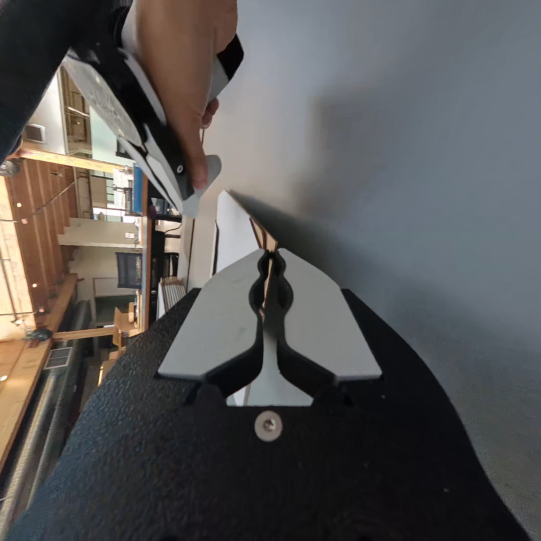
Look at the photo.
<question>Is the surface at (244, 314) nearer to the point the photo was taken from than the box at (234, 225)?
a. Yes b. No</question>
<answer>a</answer>
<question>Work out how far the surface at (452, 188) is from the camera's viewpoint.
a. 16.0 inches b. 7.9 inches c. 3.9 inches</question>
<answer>c</answer>
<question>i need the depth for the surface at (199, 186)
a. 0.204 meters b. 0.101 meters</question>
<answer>a</answer>
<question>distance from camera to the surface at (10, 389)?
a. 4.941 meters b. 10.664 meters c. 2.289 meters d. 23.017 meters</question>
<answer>a</answer>
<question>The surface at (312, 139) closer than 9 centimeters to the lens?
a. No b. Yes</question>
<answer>a</answer>
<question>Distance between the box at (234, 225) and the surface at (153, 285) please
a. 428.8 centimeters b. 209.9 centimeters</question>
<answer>b</answer>
